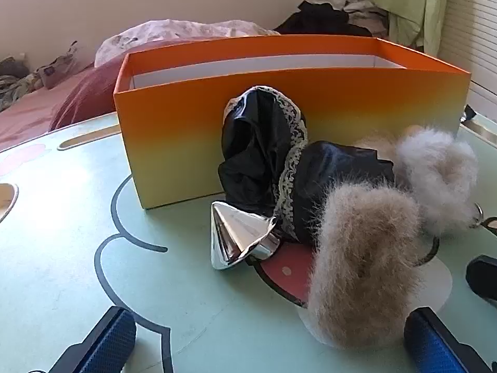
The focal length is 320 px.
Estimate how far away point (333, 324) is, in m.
0.098
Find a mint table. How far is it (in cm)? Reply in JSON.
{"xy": [9, 287], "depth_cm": 12.3}
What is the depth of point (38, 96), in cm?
91.3
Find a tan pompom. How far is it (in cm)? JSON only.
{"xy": [361, 265], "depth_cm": 9.6}
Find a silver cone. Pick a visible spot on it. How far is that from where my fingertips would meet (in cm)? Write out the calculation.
Where the fingertips would meet: at (267, 303), depth ~ 13.1 cm
Silver cone: at (238, 237), depth ~ 12.9 cm
Forward = object depth - fingertip depth = 12.9 - 13.1 = -0.2 cm
Right of the fingertips ~ -1.1 cm
Down from the fingertips ~ -2.8 cm
Straight-line distance = sqrt(forward**2 + right**2 + down**2) = sqrt((-0.2)**2 + (-1.1)**2 + (-2.8)**2) = 3.0 cm
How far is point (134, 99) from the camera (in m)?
0.131
